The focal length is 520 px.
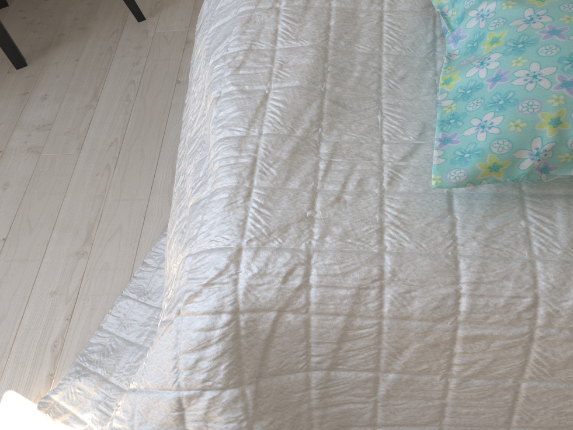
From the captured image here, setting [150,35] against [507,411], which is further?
[150,35]

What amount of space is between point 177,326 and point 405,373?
27cm

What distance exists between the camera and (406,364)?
0.61 metres

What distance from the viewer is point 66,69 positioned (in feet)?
5.15

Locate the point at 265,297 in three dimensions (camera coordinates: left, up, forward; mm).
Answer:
(24, -92, 593)

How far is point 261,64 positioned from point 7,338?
83 centimetres

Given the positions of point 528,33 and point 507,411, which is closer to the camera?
point 528,33

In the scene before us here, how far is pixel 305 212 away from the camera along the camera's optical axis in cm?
63

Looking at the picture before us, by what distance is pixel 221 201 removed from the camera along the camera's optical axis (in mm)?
649

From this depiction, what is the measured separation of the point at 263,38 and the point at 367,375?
1.62ft

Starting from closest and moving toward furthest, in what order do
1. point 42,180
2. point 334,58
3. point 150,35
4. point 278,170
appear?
point 278,170 → point 334,58 → point 42,180 → point 150,35

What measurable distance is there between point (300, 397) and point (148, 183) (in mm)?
819

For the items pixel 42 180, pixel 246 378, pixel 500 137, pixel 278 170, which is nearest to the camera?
pixel 500 137

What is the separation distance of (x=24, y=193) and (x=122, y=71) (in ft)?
1.53

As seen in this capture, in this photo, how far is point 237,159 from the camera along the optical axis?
2.20 feet

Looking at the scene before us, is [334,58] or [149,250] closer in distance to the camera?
[334,58]

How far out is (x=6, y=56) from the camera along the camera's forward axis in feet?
5.35

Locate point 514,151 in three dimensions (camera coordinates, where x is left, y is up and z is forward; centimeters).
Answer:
(-24, 7, 55)

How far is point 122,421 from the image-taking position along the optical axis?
2.21 feet

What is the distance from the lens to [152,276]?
3.78 feet

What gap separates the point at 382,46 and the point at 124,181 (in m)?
0.81

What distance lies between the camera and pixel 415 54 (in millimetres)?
750

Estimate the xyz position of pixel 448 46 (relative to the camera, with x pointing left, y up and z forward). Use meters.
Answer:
(-0.22, 0.22, 0.67)
